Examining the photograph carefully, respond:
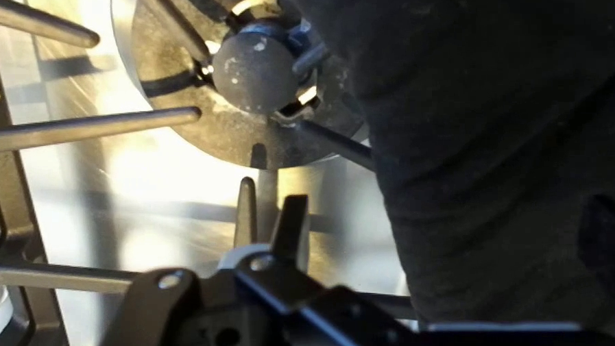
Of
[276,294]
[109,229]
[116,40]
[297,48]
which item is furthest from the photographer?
[109,229]

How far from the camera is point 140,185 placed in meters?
0.332

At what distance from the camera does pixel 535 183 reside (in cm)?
16.9

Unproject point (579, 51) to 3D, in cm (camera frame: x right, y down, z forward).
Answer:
(8.3, -3.7, 14.7)

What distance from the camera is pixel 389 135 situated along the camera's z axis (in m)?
0.154

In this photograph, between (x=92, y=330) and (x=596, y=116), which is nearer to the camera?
(x=596, y=116)

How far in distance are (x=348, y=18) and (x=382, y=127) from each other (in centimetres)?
3.5

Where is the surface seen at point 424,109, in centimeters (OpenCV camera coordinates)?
(3.5, -1.9, 14.6)

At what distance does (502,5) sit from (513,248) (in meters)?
0.093

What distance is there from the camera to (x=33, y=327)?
1.097 ft

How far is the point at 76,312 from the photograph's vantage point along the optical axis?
355 millimetres

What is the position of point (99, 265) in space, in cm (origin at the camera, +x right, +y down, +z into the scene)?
(-14.7, 6.6, 37.3)

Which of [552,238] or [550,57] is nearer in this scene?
[550,57]

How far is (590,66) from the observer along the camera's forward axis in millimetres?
151

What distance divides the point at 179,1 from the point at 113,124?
6.0 centimetres

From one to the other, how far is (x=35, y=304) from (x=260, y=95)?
20.6 cm

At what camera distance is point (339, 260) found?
342 millimetres

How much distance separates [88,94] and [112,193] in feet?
0.235

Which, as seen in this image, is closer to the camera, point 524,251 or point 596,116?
point 596,116

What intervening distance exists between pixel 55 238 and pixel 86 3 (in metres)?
0.174

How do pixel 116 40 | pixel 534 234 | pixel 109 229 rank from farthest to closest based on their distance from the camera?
1. pixel 109 229
2. pixel 116 40
3. pixel 534 234

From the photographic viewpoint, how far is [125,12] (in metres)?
0.258

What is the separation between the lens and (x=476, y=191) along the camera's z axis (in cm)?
16.4
